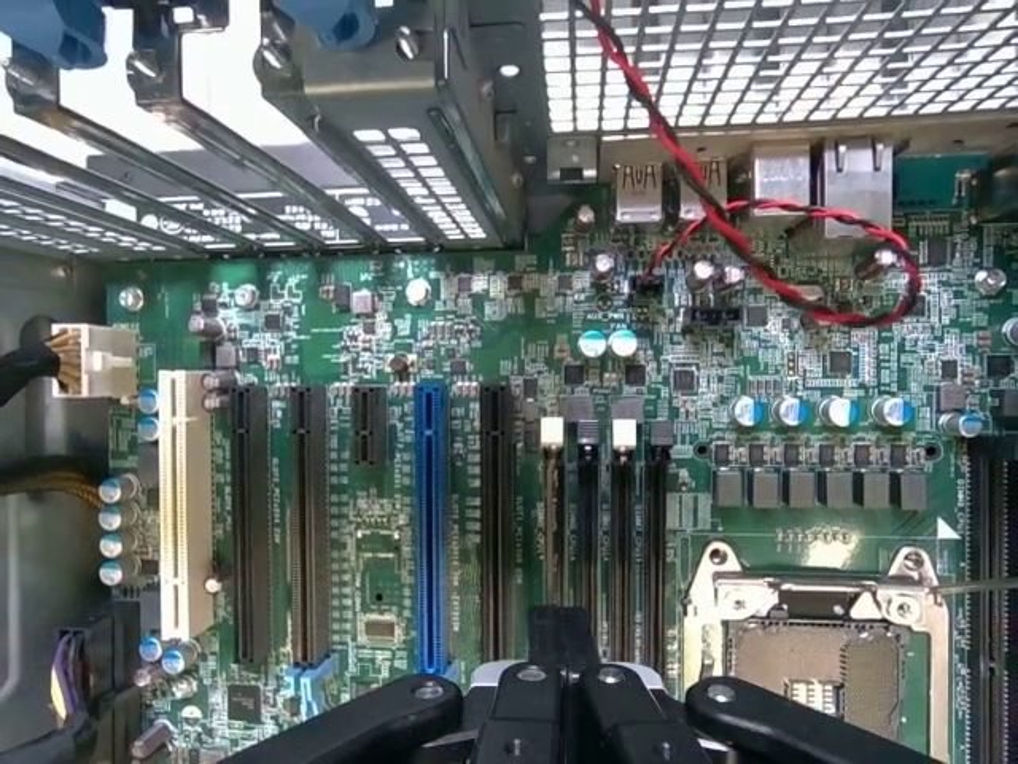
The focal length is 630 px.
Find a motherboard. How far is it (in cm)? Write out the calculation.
Position in the image: (379, 454)
Edge pixels: (110, 461), (978, 459)
Size in pixels = √((978 − 110)² + (461 − 459)²) = 868 px
Physical size ≈ 27.7 cm
Distance = focal length × physical size / size in pixels = 630 × 27.7 / 868 = 20.1 cm
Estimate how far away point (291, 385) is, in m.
0.197
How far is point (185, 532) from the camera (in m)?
0.197
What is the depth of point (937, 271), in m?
0.184
